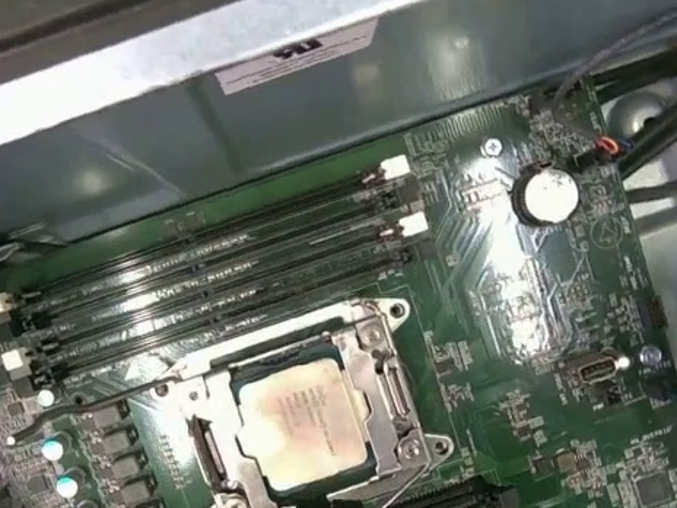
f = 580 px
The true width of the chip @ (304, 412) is 1.9 inches.
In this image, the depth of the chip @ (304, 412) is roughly 8.5 inches.
